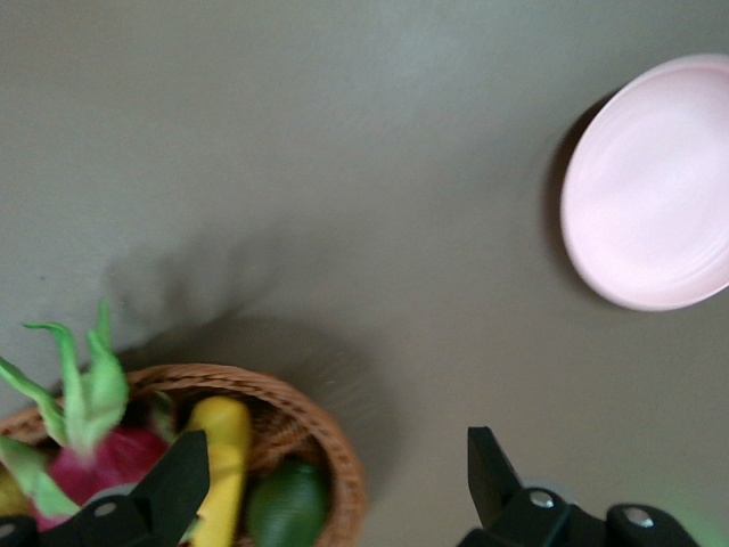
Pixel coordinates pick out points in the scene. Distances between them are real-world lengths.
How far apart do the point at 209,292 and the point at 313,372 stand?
4.36 inches

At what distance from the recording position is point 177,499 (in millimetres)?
124

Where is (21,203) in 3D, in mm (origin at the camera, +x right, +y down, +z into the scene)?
(-261, -54, 329)

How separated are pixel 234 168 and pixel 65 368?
17.6 cm

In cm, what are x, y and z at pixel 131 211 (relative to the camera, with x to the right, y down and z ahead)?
(-18.1, -4.9, 33.7)

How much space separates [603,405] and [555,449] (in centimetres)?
6.2

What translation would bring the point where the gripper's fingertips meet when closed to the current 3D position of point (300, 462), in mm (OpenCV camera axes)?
(-44, 92, 193)

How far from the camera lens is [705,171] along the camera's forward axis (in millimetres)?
361

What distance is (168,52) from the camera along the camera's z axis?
31.4cm

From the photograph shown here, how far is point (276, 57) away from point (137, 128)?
11.5 cm

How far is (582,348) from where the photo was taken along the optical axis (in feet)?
1.311

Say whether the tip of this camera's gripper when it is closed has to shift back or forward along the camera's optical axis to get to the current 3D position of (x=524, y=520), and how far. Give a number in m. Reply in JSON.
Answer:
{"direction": "back", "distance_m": 0.067}

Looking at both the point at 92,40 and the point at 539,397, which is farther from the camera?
the point at 539,397

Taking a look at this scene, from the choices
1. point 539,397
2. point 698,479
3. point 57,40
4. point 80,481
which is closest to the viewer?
point 80,481

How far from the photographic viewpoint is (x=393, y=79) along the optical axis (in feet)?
1.086

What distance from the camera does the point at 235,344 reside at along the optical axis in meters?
0.370

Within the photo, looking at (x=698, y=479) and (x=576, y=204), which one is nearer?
(x=576, y=204)

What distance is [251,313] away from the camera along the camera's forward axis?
1.198 ft

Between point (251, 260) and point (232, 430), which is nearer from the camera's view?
point (232, 430)

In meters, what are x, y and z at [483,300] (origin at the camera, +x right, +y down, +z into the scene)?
(0.100, 0.021, 0.380)

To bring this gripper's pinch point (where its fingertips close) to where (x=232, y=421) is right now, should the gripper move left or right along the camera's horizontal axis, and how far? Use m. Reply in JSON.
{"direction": "left", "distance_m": 0.087}

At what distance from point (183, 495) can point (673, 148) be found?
0.414 m

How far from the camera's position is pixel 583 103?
0.347 meters

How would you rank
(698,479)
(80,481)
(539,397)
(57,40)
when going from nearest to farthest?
(80,481) → (57,40) → (539,397) → (698,479)

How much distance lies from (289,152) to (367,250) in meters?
0.098

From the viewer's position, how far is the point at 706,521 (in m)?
0.459

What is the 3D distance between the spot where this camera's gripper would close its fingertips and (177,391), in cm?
20.3
